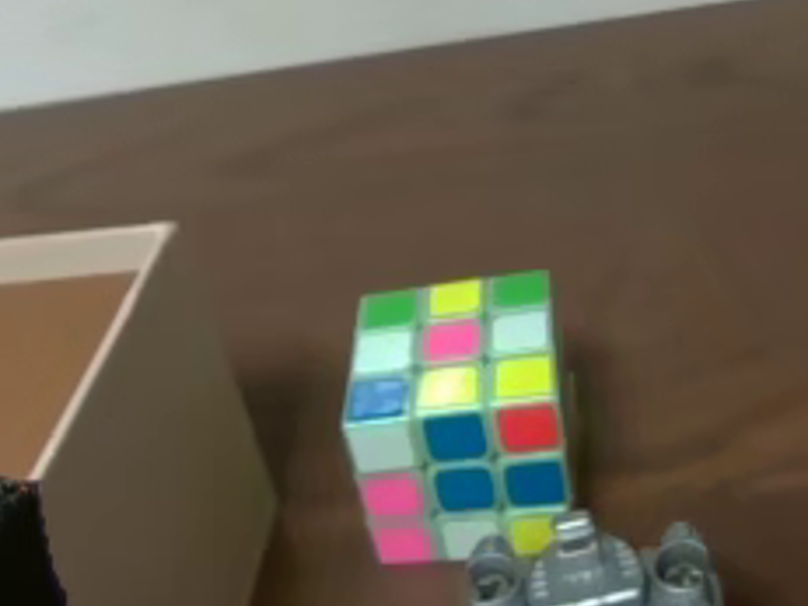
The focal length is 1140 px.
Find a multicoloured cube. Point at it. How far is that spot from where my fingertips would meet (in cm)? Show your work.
Where the fingertips would meet: pixel (564, 584), depth ~ 9.5 cm
Multicoloured cube: pixel (456, 397), depth ~ 28.4 cm
Ahead = object depth - fingertip depth = 28.4 - 9.5 = 18.9 cm
Right of the fingertips ~ -2.7 cm
Down from the fingertips ~ 2.3 cm
Total distance = sqrt(ahead**2 + right**2 + down**2) = sqrt(18.9**2 + (-2.7)**2 + 2.3**2) = 19.2 cm
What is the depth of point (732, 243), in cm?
42.2
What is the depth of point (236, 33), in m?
0.61
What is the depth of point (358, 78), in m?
0.59
